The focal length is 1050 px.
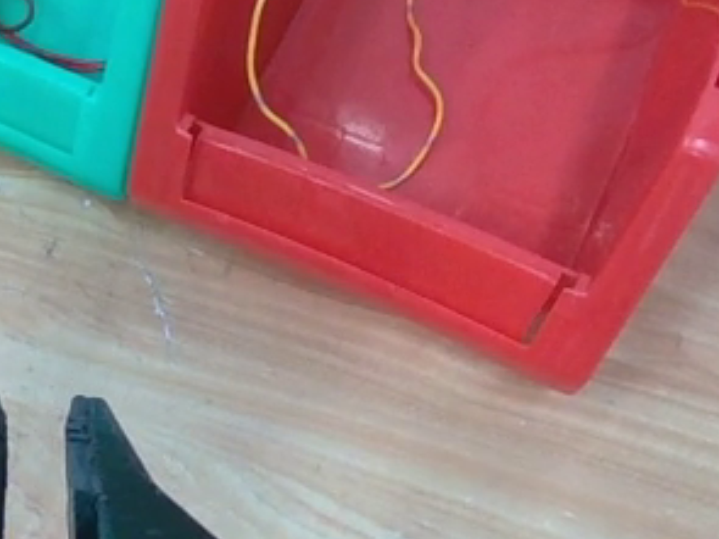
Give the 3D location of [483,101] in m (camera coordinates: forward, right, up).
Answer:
(0.310, 0.032, 0.047)

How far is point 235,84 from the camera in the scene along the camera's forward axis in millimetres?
272

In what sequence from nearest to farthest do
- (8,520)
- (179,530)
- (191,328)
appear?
(179,530) < (8,520) < (191,328)

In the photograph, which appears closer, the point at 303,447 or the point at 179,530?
the point at 179,530

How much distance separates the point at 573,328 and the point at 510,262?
2.0 cm

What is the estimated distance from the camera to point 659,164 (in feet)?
0.77

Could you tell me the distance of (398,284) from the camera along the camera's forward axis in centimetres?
26.0

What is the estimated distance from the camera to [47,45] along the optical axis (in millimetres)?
314

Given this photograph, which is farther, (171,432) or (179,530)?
(171,432)

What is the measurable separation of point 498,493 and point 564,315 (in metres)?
0.06

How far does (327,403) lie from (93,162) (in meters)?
0.09

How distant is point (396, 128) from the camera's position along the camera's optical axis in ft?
1.01

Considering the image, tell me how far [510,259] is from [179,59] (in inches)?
3.47

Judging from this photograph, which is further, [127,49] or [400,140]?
[400,140]

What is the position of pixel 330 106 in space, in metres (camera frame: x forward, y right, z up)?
(0.308, -0.010, 0.047)

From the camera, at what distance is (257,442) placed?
0.28 metres

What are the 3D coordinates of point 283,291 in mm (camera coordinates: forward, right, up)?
(294, -22, -6)

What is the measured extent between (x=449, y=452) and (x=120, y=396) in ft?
0.29

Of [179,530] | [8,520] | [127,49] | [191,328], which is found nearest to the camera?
[179,530]

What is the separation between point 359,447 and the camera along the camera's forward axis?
0.922 ft

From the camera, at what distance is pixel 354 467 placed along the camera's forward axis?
10.99 inches

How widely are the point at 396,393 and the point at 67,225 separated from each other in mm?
104

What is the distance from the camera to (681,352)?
11.52 inches
